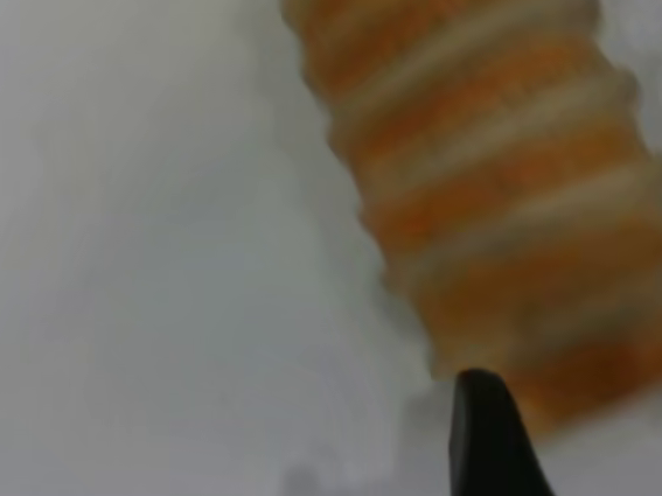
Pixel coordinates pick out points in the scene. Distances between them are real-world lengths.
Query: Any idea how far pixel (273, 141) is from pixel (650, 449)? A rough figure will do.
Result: around 128 mm
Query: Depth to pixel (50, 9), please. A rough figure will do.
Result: around 228 mm
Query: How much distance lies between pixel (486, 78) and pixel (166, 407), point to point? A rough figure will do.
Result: around 129 mm
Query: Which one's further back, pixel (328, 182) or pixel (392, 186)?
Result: pixel (328, 182)
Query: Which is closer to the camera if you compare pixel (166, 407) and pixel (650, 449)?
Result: pixel (650, 449)
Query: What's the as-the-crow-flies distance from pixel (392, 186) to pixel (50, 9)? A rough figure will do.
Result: around 137 mm
